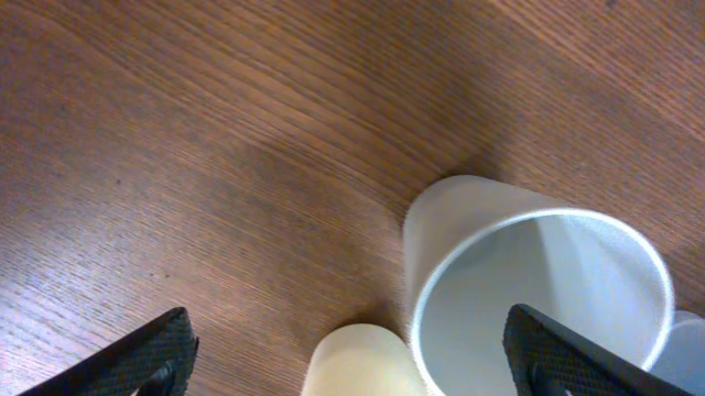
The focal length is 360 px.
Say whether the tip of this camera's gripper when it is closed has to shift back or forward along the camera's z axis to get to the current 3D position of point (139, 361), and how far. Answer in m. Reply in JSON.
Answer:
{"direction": "back", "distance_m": 0.024}

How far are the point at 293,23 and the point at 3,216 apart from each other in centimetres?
17.8

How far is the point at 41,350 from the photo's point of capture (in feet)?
0.673

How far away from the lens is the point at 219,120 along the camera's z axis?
0.171 m

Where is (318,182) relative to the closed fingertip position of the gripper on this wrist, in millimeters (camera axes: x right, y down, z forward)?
(-17, -42, 85)

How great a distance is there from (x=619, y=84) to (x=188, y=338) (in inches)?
8.23

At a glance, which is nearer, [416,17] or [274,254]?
[416,17]

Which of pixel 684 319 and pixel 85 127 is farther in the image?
pixel 684 319

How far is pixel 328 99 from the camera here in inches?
6.68

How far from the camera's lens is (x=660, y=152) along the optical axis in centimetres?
18.0

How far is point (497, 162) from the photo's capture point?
0.180 metres

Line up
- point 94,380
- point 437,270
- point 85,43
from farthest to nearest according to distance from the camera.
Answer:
point 85,43 → point 437,270 → point 94,380

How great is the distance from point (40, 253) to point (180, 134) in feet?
0.340

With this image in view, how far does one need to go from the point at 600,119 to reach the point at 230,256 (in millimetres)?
201

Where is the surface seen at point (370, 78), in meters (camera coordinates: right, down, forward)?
(0.008, -0.057, 0.168)

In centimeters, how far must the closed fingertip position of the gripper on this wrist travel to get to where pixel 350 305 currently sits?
10.9

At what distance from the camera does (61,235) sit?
0.610 ft

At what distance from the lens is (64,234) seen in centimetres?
18.6

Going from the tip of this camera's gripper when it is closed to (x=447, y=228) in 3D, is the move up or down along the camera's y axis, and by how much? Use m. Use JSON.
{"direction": "up", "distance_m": 0.024}

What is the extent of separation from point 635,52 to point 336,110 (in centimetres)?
14.3

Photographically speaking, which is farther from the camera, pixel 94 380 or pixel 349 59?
pixel 349 59

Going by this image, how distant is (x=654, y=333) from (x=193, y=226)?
195mm

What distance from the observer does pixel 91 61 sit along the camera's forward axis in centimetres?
16.2

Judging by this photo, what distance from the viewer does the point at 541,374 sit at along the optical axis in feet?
0.261

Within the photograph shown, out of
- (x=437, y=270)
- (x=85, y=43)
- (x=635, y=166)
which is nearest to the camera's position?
(x=437, y=270)

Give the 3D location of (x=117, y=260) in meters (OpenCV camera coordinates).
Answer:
(-0.127, 0.033, 0.190)

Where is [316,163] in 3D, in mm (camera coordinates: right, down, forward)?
(-19, -18, 178)
